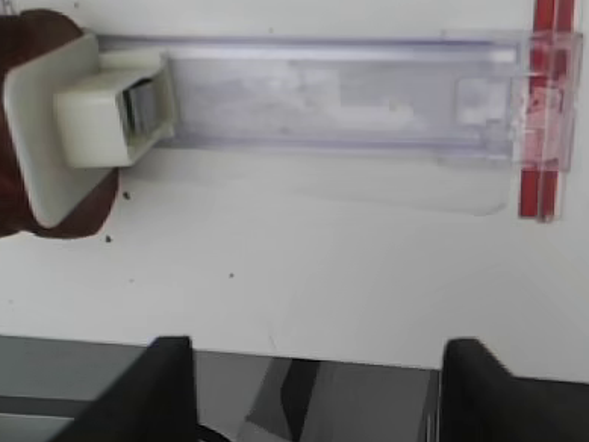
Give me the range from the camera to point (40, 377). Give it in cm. 52.5 centimetres
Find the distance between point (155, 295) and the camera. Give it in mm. 256 millimetres
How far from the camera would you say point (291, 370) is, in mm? 569 millimetres
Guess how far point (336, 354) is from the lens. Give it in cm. 25.1 centimetres
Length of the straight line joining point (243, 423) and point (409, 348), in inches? 11.0 inches
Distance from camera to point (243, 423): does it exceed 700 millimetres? nope
